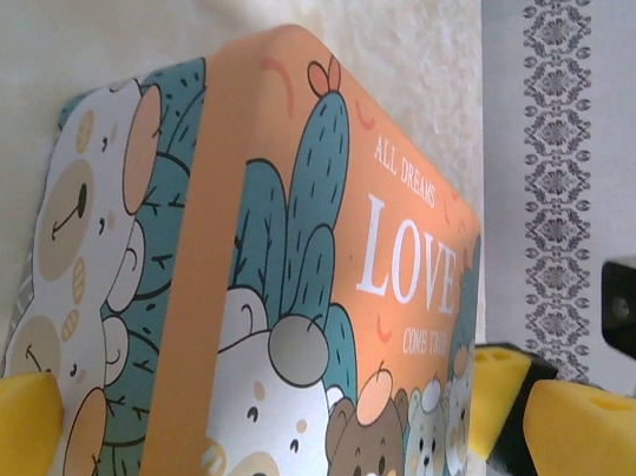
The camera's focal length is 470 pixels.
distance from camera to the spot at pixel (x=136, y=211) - 9.0 centimeters
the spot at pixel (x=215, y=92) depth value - 8.3 centimeters
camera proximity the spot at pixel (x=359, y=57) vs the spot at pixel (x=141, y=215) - the spot at pixel (x=141, y=215)
